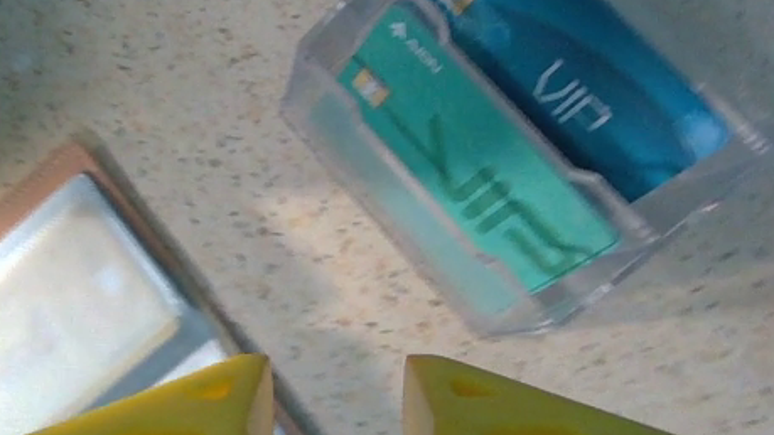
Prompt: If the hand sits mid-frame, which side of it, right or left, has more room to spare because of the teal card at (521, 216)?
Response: Left.

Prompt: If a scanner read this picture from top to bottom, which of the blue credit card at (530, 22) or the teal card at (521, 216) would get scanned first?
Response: The blue credit card.

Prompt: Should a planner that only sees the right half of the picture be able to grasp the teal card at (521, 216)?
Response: Yes.

